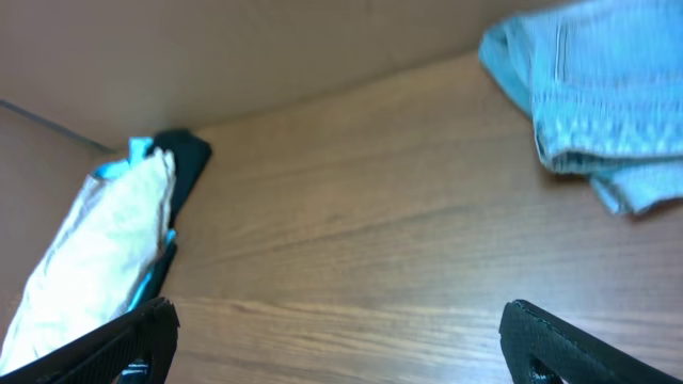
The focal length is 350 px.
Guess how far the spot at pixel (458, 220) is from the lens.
About 399 mm.

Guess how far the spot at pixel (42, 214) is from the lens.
About 861 mm.

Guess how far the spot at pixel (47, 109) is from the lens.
About 769 mm.

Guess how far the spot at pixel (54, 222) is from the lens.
About 883 mm.

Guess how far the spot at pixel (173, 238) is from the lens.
About 620 mm.

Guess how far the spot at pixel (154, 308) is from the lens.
About 84 mm.

